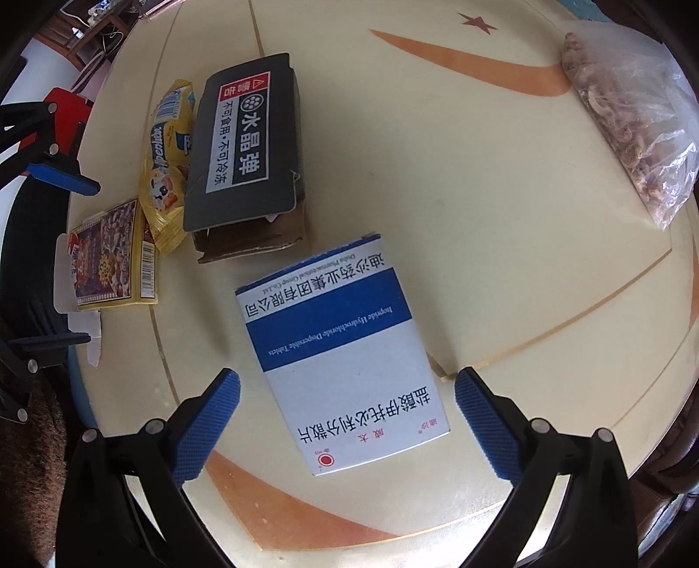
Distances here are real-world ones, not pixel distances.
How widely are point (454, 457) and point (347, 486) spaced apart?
57mm

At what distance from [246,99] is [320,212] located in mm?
69

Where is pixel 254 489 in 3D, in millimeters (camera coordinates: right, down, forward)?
(-52, 110, 116)

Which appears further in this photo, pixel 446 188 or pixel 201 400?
pixel 446 188

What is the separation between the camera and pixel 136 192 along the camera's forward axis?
127 millimetres

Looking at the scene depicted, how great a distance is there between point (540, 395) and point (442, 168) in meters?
0.130

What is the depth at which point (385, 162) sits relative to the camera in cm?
11.8

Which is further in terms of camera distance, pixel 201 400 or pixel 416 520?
pixel 416 520

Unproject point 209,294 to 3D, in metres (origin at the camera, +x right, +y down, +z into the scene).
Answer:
(-0.067, 0.000, 0.120)

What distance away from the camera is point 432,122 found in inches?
4.61

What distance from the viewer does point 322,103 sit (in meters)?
0.121

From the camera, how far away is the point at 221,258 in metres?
0.097

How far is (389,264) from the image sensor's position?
0.310 ft

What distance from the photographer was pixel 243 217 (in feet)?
0.298

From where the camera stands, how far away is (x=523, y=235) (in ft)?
0.369

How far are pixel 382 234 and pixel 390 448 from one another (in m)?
0.091
